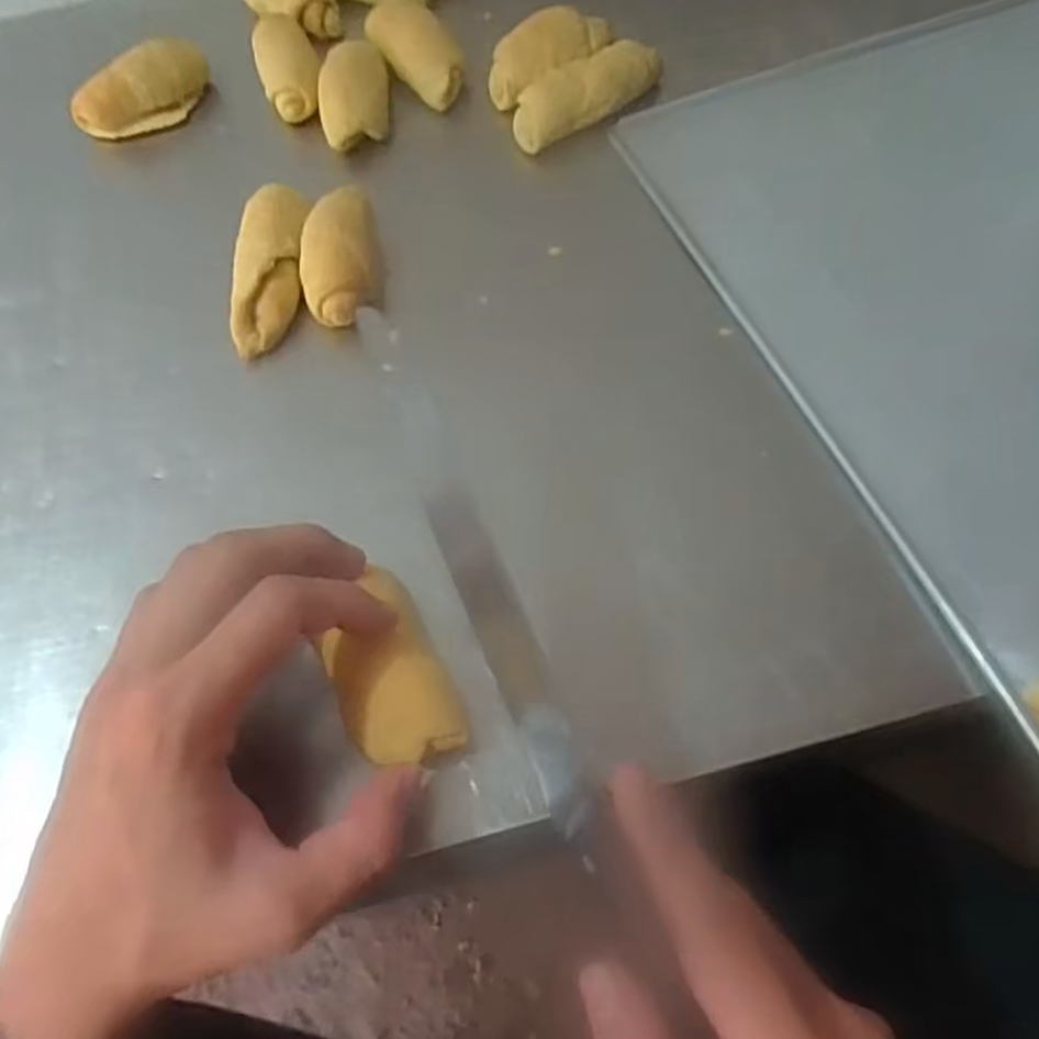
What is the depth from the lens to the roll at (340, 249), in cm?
42.6
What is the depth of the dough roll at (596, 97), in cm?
48.1
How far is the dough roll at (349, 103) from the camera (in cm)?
49.4
